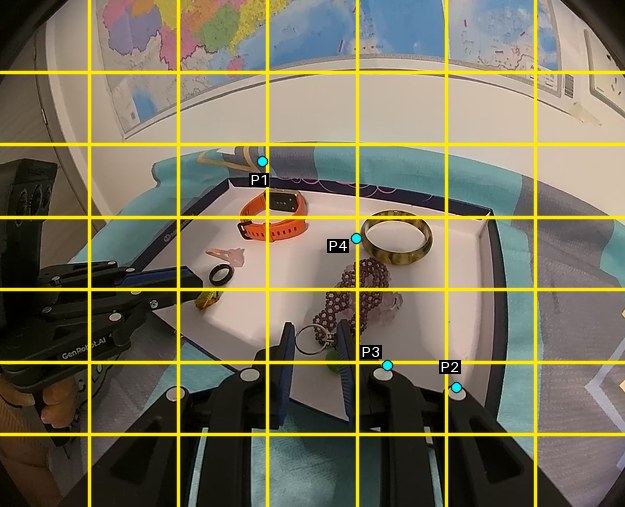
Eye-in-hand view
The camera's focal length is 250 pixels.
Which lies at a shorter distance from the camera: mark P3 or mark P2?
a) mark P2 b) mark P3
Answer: a
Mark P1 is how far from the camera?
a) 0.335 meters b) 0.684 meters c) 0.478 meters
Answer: a
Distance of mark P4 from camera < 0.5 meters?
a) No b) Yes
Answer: b
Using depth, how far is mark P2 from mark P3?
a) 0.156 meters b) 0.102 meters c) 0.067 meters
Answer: c
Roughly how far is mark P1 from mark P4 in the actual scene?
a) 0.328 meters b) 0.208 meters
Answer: b
